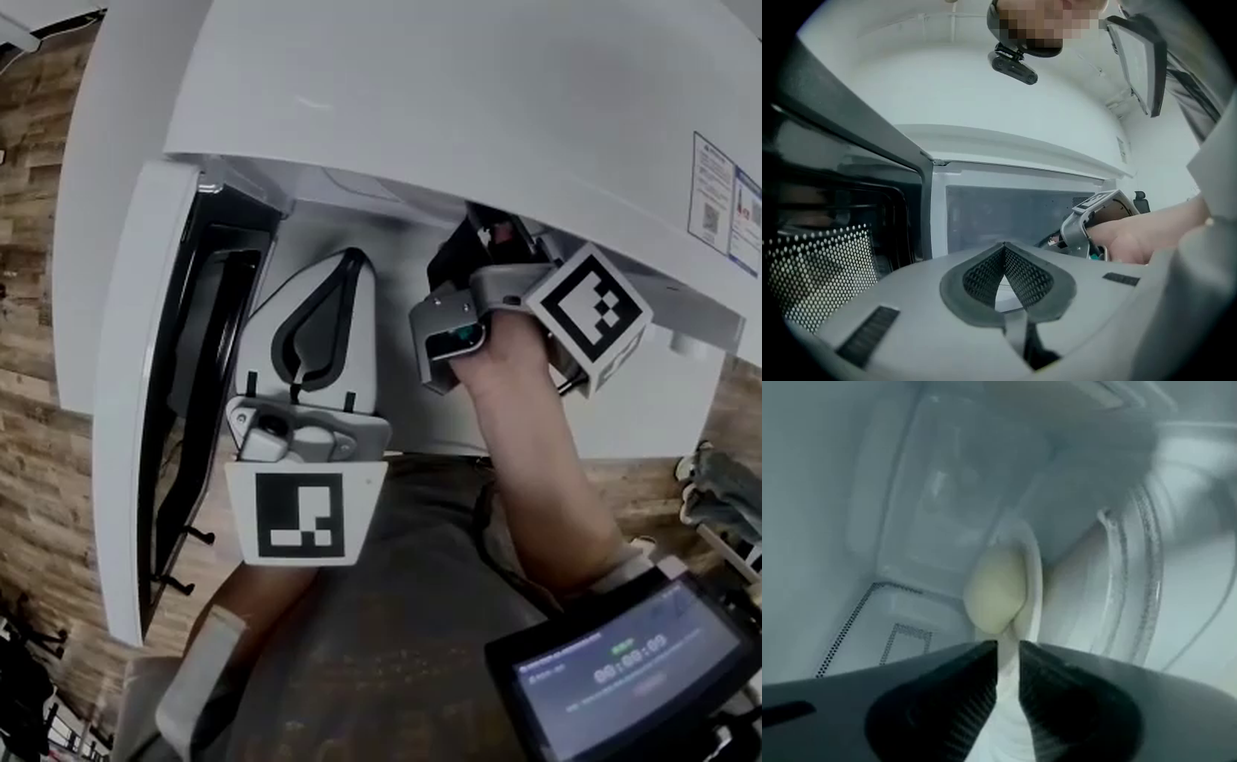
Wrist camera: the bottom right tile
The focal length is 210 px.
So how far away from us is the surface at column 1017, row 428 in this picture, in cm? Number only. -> 21.6
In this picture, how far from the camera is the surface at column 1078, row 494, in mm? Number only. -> 150
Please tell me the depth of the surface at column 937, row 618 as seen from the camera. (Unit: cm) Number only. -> 32.2
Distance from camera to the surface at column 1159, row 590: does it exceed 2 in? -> yes
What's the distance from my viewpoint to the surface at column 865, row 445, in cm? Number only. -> 16.9
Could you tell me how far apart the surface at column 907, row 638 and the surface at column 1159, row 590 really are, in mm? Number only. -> 297
